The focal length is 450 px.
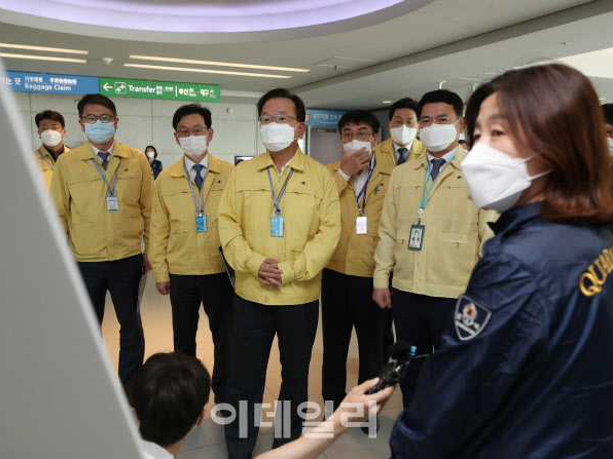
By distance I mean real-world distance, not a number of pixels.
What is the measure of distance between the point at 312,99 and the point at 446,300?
9.22m

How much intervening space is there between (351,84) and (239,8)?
3.44 m

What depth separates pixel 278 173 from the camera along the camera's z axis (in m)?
2.26

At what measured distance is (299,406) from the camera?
225cm

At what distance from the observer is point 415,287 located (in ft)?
6.82

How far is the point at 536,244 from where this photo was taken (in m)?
0.75

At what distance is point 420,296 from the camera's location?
211 centimetres

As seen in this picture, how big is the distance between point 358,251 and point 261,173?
732 mm

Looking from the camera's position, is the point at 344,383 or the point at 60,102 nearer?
the point at 344,383

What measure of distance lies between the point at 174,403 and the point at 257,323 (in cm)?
100

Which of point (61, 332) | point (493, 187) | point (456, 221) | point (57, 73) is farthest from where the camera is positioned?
point (57, 73)

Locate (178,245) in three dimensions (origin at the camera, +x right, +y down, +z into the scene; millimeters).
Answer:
(-747, 96, 2622)

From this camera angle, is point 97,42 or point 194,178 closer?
point 194,178

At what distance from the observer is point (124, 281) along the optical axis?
2.76 meters

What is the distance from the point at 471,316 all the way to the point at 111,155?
100 inches

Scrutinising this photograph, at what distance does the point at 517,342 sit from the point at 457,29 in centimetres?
561

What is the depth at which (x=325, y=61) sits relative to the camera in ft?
23.6

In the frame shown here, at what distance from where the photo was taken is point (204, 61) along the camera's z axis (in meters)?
6.98

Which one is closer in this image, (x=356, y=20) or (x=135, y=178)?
(x=135, y=178)

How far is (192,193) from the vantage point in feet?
8.65

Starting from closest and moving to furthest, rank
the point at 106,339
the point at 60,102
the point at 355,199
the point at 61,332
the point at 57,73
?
the point at 61,332 < the point at 355,199 < the point at 106,339 < the point at 57,73 < the point at 60,102

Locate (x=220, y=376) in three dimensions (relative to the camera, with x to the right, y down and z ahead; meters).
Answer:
(-0.52, 0.89, 2.75)

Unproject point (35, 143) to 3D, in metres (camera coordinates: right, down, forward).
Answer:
(-5.29, -1.69, 8.69)
